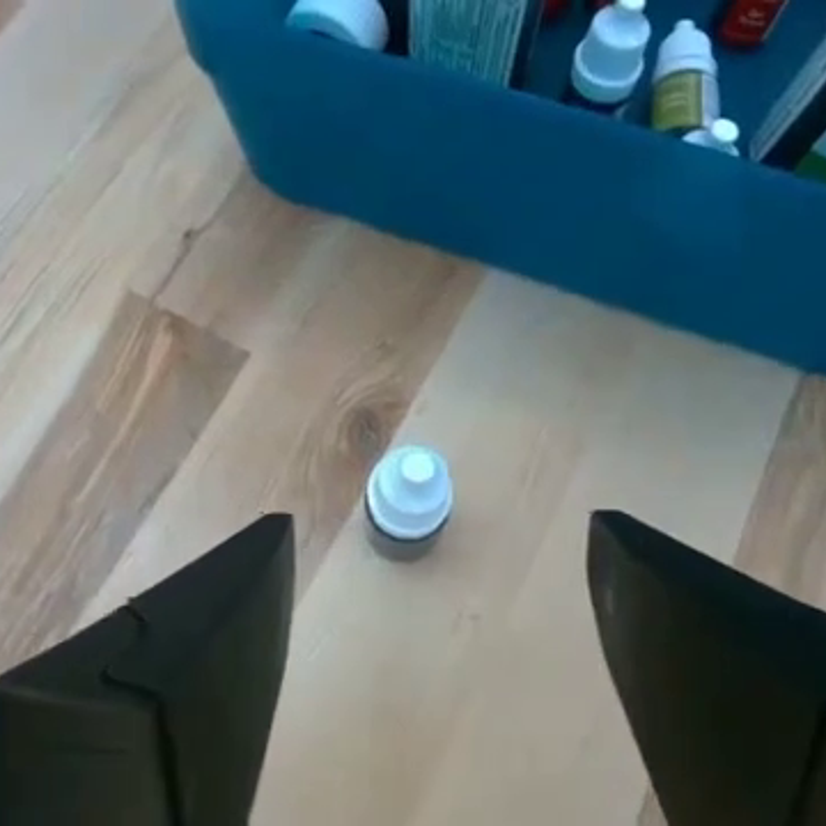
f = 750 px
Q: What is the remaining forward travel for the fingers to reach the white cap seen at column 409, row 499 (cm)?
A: 3.3
